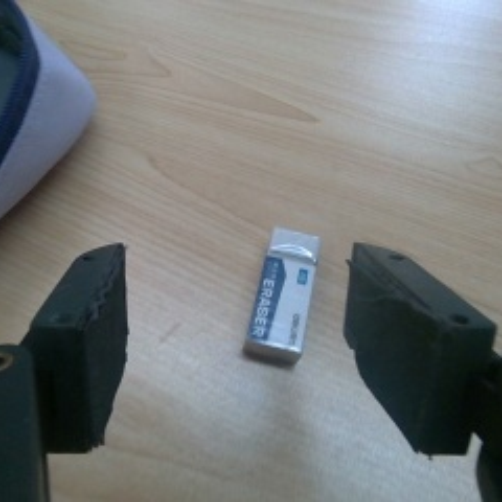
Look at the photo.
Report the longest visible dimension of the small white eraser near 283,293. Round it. 4cm.
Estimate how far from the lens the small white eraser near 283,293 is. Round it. 15cm.
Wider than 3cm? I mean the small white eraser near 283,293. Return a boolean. False
